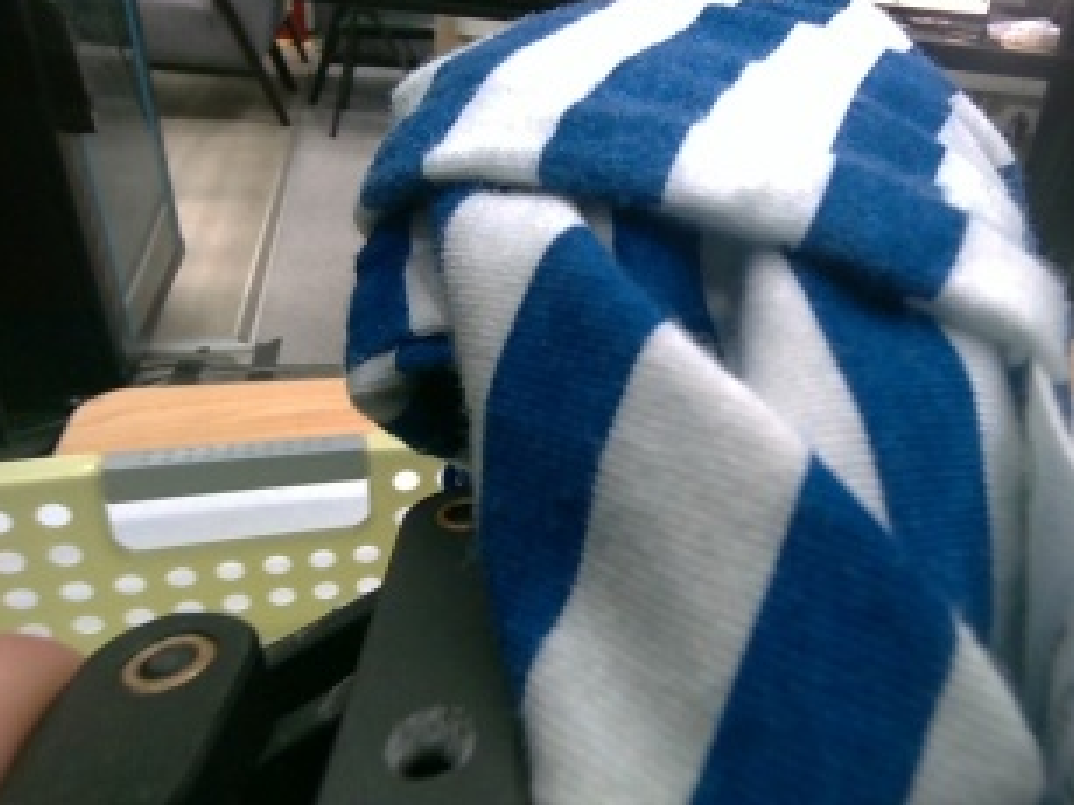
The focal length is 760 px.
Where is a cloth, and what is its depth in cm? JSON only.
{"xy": [743, 400], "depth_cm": 5.8}
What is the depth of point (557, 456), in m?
0.06
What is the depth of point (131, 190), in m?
1.42
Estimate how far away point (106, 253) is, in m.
1.25
